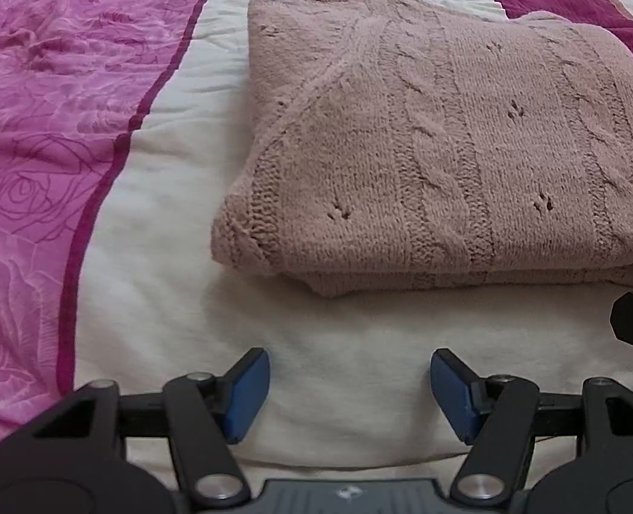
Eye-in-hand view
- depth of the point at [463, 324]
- The camera is separated from the point at [463, 324] by 16.5 centimetres.
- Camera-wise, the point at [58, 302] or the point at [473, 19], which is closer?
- Of the point at [58, 302] and the point at [473, 19], nearest the camera position is the point at [58, 302].
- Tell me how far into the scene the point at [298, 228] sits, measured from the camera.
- The distance from the camera to the point at [298, 228] is 14.9 centimetres.
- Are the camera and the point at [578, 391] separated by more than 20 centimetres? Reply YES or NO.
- NO
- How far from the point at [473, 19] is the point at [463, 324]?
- The real-world distance between the point at [463, 324] and the point at [473, 19] is approximately 17.8 centimetres.
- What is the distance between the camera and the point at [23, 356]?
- Along the camera's viewing axis, the point at [23, 356] is 15.6 centimetres out.
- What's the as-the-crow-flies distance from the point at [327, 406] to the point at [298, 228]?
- Going straight from the point at [327, 406] to the point at [298, 228] covers 6.4 centimetres.
